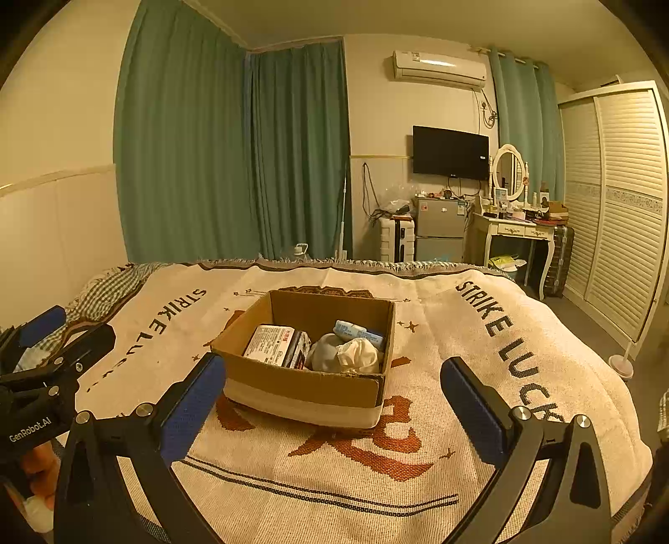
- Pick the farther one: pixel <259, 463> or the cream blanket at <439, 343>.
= cream blanket at <439, 343>
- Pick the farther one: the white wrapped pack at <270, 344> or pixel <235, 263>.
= pixel <235, 263>
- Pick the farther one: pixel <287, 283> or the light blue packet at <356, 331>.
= pixel <287, 283>
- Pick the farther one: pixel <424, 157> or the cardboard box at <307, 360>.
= pixel <424, 157>
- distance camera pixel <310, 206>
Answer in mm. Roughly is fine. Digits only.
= 2316
